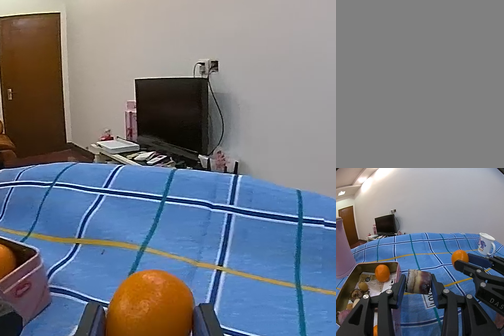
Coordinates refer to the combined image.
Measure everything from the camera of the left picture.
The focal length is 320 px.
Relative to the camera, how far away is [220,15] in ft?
5.625

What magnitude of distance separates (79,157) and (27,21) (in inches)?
82.56

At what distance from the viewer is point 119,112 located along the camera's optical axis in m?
2.947

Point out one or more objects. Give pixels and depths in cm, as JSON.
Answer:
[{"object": "orange", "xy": [149, 318], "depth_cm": 10.4}]

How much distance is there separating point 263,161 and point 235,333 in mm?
1476

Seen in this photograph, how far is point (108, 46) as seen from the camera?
9.789 ft

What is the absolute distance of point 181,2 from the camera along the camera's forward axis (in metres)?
1.976

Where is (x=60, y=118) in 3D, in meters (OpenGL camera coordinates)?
(-1.489, 0.741, -4.348)

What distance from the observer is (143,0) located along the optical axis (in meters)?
2.352

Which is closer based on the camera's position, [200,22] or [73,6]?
[200,22]

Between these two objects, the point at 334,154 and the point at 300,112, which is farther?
the point at 300,112

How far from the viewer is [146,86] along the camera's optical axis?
7.180 feet

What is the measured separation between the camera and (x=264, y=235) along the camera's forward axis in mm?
316

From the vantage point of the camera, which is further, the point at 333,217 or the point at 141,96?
the point at 141,96

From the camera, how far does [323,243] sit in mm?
296

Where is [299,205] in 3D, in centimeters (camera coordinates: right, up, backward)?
(14.5, -3.6, -33.1)

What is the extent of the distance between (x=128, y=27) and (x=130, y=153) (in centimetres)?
121.1

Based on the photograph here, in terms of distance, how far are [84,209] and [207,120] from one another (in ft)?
4.801
